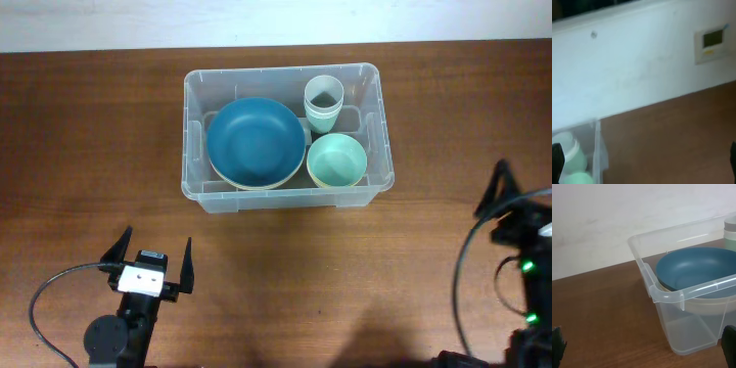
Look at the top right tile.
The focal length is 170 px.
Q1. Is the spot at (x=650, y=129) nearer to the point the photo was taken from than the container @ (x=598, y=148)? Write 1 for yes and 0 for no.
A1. 0

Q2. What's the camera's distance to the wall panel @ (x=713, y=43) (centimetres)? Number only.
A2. 61.8

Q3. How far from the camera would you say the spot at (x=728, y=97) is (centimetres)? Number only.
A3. 64.3

